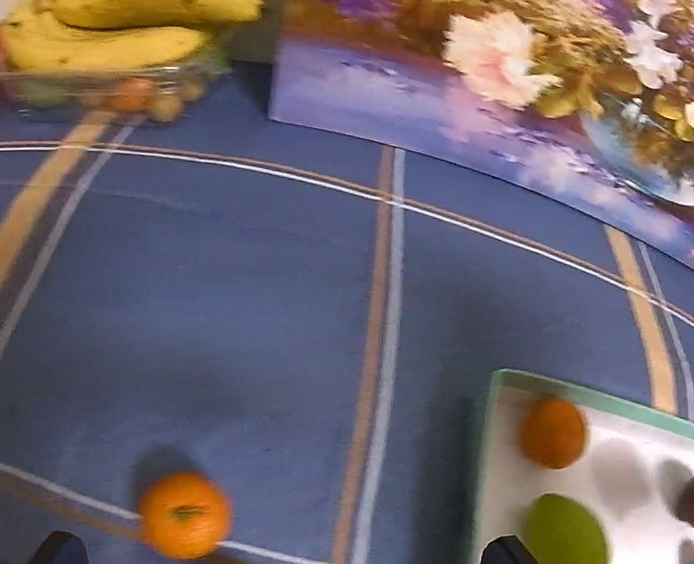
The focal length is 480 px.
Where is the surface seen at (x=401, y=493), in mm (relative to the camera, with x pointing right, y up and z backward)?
(28, -97, -204)

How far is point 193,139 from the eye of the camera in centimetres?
32.4

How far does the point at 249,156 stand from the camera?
32.1 centimetres

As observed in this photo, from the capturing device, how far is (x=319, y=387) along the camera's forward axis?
0.743ft

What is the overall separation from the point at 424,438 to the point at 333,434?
4.7 centimetres

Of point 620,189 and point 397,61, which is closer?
point 397,61

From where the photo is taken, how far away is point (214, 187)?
0.963ft

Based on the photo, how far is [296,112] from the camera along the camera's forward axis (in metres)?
0.350

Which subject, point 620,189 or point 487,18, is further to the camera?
point 620,189

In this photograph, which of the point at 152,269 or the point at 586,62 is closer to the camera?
the point at 152,269

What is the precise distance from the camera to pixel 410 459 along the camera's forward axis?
21.5 centimetres

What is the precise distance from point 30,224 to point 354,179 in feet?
0.709

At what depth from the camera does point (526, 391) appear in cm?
23.2

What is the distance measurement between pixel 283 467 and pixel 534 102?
31.2 cm

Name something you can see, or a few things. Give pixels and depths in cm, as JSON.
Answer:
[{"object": "orange tangerine", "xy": [186, 515], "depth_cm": 15.5}, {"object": "blue tablecloth", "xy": [194, 316], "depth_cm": 23.4}]

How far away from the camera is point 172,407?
20.4 centimetres

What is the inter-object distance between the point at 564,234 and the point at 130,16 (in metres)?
0.370

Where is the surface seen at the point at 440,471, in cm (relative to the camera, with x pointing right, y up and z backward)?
(4.8, -9.0, -21.5)
